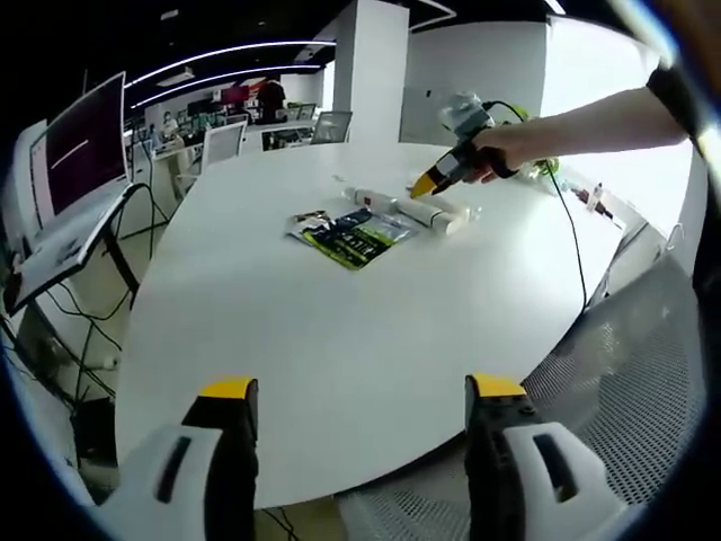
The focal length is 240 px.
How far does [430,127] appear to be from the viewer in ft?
9.740

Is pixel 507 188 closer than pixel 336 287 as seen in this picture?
No

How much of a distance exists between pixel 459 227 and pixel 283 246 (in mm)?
309

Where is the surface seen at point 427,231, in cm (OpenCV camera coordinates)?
(10.9, -6.7, 40.0)

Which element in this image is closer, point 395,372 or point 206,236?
point 395,372

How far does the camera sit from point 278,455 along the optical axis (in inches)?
5.27

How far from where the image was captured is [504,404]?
71 mm

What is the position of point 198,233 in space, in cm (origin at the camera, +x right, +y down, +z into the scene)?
(-31.9, -7.0, 37.2)

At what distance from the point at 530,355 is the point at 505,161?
0.264 m

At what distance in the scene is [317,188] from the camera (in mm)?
536

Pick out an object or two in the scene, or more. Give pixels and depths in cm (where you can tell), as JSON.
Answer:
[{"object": "mesh chair", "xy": [631, 395]}, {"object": "round white table", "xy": [338, 338], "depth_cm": 22.8}, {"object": "stand", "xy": [121, 263]}, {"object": "cable", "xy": [573, 227]}]

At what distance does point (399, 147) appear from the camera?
1060 millimetres

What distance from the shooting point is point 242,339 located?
21.5 cm

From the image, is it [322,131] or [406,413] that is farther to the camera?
[322,131]

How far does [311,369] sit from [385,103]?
3.236 m

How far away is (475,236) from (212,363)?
446 millimetres

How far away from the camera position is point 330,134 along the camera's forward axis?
1.963 meters

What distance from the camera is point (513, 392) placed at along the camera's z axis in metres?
0.077
